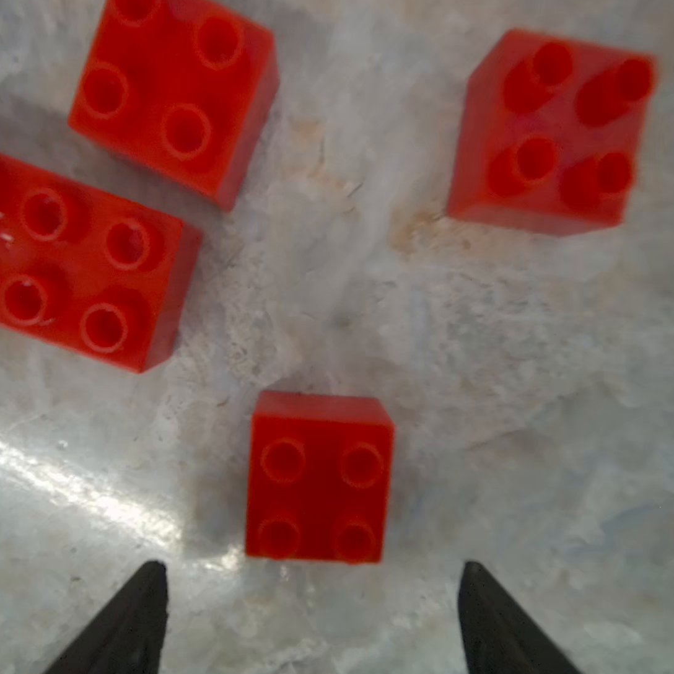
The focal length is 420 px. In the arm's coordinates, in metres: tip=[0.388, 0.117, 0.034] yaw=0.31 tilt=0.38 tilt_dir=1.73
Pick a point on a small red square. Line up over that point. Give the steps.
Small red square: pixel (319, 476)
Where the gripper would land: (319, 534)
Error right in the image ≈ -0.002 m
Error up in the image ≈ 0.025 m
Image right, in the arm's axes = (cos(yaw), sin(yaw)) = (cos(0.31), sin(0.31)) = (0.952, 0.305)
Image up, in the arm's axes = (-sin(yaw), cos(yaw)) = (-0.305, 0.952)
Move = error right · image right + error up · image up = -0.002 · (0.952, 0.305) + 0.025 · (-0.305, 0.952) = (-0.010, 0.023) m
Goal = tip + move = (0.388, 0.117) + (-0.010, 0.023) = (0.378, 0.140) m
Distance to move = √((-0.010)² + 0.023²) = 0.025 m
Lined up before moving (within 0.02 m)? 0.025 ≥ 0.02, so no
